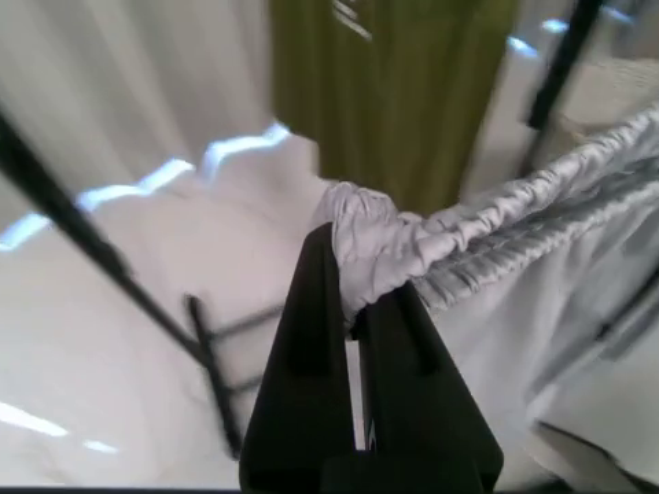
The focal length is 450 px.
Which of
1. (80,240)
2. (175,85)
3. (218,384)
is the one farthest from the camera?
(175,85)

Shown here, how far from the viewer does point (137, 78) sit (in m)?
1.078

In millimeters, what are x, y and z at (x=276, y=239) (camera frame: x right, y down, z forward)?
(-145, -20, 1212)

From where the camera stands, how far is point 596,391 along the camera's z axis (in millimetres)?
964

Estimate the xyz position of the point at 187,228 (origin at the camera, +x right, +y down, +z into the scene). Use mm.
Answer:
(-404, -52, 1246)

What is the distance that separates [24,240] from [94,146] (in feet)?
1.196

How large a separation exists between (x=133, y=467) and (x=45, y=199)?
70.0cm

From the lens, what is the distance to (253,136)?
1.377 meters

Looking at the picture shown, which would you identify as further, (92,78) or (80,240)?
(92,78)

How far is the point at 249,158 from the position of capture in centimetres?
136.8

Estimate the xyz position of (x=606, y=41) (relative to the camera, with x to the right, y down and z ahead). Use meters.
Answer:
(0.943, -0.702, 1.572)

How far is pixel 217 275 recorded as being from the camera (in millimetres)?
1161

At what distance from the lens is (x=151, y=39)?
1.013m

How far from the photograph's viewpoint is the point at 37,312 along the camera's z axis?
112.2 centimetres

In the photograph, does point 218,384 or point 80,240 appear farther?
point 218,384

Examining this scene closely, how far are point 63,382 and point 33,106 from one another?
26.11 inches

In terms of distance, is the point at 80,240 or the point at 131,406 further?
the point at 131,406

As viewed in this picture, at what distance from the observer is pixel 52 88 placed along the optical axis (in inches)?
39.62

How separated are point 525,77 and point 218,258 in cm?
114.7

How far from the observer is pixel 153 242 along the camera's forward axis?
48.36 inches

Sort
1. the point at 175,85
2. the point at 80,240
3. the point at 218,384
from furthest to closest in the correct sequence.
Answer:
the point at 175,85, the point at 218,384, the point at 80,240

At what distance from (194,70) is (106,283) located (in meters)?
0.608

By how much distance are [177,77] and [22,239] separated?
663 mm
